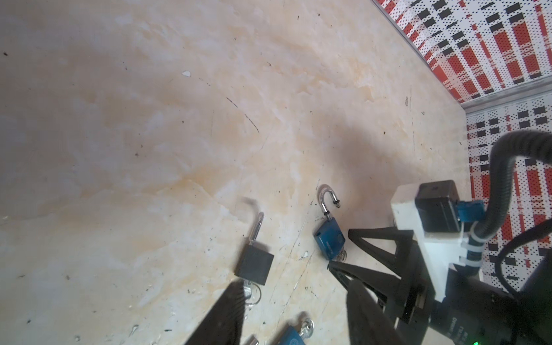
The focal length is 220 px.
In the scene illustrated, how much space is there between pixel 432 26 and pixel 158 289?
2.360ft

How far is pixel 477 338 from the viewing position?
0.17 metres

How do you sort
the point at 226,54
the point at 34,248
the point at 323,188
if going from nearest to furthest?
the point at 34,248
the point at 226,54
the point at 323,188

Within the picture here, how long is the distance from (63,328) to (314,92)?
31.5 cm

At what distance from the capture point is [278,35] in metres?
0.28

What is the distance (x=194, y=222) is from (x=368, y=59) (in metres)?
0.39

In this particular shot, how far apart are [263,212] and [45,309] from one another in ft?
0.54

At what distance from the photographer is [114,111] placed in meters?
0.19

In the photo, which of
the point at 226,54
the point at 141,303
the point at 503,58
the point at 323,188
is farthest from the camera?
the point at 503,58

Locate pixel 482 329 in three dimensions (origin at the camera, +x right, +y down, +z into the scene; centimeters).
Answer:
(16.8, 12.0, 16.9)

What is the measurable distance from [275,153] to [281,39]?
0.14m

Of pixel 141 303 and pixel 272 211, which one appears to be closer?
pixel 141 303

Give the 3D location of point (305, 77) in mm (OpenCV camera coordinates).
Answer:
(42, -123, 303)

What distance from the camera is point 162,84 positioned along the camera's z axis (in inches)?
8.14

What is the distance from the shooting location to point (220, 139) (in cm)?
22.9

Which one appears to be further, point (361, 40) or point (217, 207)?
point (361, 40)

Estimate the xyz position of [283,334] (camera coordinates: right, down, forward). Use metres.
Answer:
(0.009, 0.159, 0.237)

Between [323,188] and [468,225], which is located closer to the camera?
[468,225]

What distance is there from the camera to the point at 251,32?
0.26m

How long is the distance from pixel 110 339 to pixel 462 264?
0.28 meters

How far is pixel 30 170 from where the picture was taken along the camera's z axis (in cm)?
16.0

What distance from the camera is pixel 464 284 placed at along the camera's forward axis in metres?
0.19

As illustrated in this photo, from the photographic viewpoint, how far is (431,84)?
0.54m
